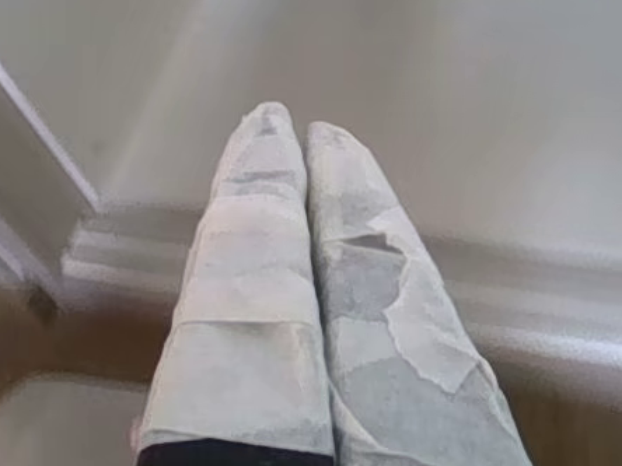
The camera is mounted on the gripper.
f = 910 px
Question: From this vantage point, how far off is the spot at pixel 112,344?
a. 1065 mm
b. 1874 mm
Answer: a.

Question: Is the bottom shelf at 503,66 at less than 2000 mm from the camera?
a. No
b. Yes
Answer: b.

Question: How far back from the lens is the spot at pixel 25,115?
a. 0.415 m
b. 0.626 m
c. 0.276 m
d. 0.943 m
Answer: d.

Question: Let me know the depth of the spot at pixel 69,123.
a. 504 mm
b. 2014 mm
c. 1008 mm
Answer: c.

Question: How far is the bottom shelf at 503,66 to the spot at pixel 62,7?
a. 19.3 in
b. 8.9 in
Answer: a.

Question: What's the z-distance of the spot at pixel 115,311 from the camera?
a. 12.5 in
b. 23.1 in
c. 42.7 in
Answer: c.

